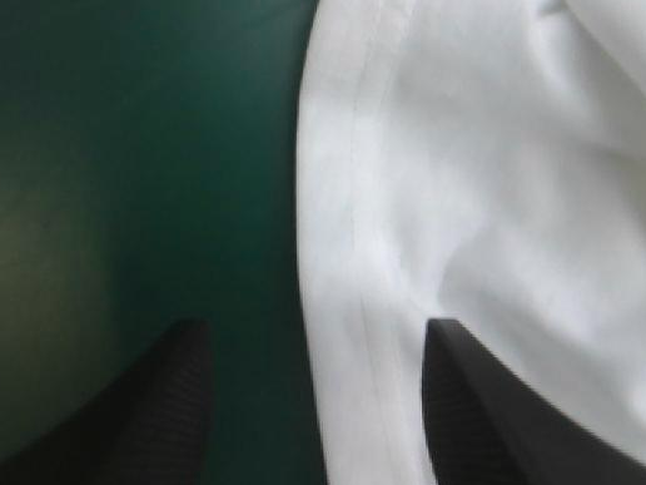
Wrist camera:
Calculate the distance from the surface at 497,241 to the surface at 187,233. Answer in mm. about 81 millimetres
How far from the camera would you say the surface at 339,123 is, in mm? about 152 millimetres
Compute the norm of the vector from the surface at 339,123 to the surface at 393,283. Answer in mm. about 43 millimetres
